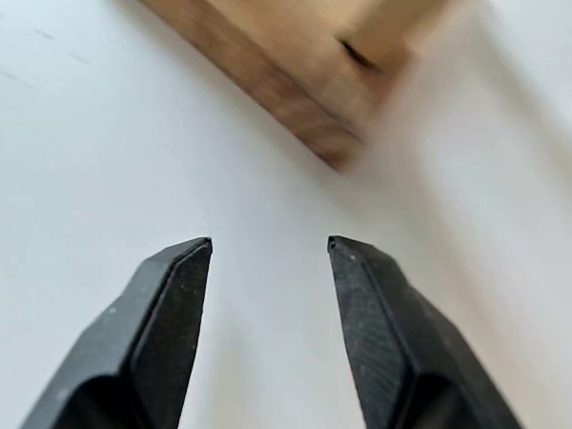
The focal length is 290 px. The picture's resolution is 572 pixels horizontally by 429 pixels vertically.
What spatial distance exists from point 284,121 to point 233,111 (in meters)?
0.03

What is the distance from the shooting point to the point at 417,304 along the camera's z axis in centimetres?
6.1

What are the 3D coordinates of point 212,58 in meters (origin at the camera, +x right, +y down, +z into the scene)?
(-0.036, -0.075, 0.143)

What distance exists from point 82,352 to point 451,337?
71 mm

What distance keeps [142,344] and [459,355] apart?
0.06 m

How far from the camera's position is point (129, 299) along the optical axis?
0.201 feet

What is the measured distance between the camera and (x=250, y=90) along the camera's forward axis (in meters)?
0.14

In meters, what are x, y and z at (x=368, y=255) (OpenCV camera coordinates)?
(0.022, 0.011, 0.075)

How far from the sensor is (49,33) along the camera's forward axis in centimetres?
12.1

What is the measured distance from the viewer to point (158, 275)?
2.67 inches

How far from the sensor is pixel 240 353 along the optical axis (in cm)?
9.0

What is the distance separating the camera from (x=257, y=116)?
14.3 centimetres

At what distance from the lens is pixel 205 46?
0.459ft

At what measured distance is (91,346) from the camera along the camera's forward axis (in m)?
0.05

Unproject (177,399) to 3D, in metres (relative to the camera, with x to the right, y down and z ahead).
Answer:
(-0.027, 0.046, 0.069)
